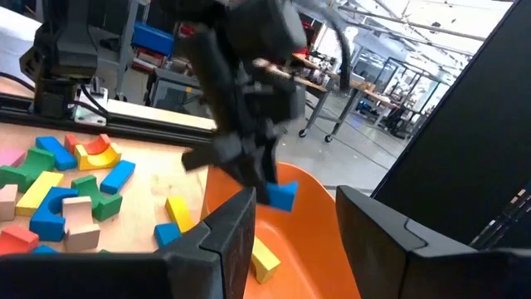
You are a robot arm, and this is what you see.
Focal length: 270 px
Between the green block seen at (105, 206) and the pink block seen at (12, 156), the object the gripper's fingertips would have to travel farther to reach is the pink block.
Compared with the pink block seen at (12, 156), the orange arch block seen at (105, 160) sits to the right in the photo.
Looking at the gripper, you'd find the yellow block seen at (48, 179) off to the left in this shot.
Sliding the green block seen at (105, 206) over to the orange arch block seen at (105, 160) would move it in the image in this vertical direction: up.
